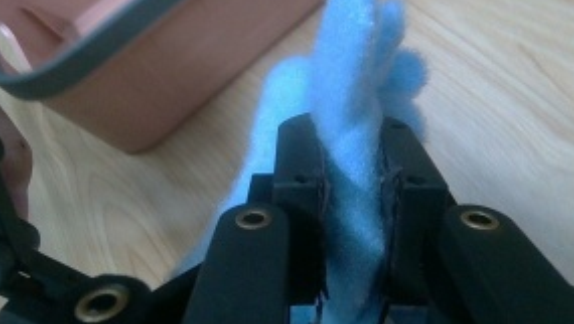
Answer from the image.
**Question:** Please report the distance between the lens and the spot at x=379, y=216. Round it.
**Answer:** Approximately 8 cm.

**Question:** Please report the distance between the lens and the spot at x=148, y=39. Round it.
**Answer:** Approximately 21 cm.

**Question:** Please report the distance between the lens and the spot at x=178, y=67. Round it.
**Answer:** Approximately 24 cm.

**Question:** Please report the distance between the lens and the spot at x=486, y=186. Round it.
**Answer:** Approximately 20 cm.

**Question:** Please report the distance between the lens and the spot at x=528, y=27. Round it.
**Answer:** Approximately 23 cm.

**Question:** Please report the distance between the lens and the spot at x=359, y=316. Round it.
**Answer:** Approximately 8 cm.

